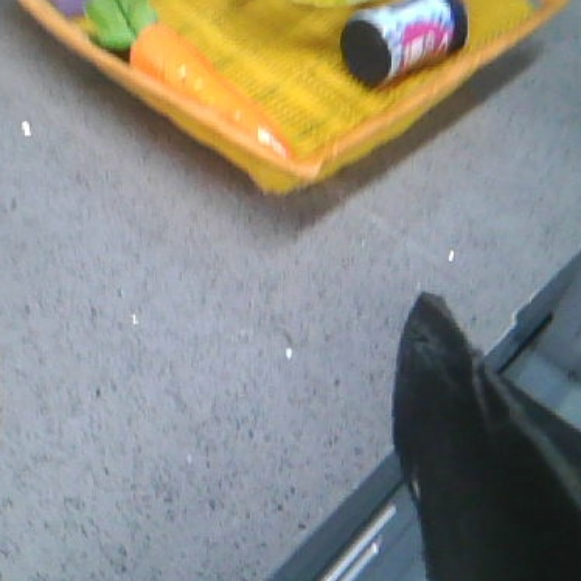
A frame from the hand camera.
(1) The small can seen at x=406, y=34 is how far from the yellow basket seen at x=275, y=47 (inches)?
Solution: roughly 3.9 in
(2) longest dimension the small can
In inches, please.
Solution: roughly 3.5 in
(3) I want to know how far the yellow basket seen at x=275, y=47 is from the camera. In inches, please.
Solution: roughly 22.0 in
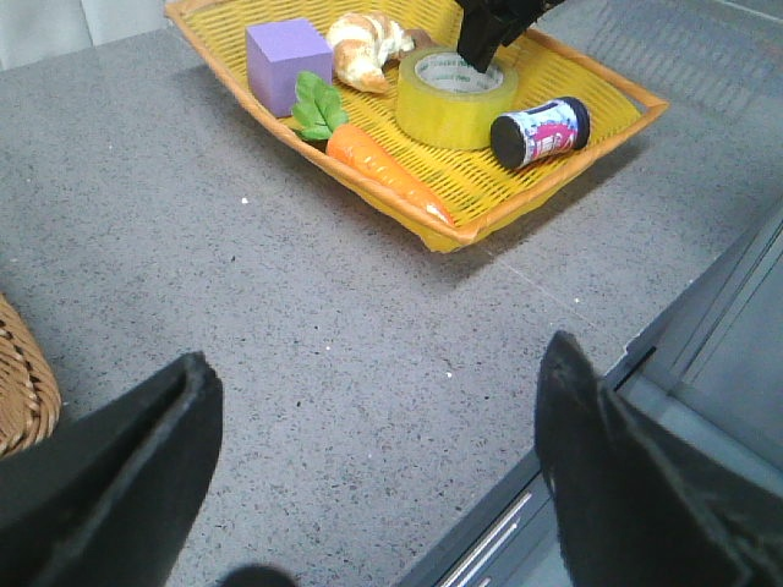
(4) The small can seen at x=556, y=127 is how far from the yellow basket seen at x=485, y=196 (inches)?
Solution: roughly 3.4 in
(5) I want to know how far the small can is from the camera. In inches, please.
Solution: roughly 20.2 in
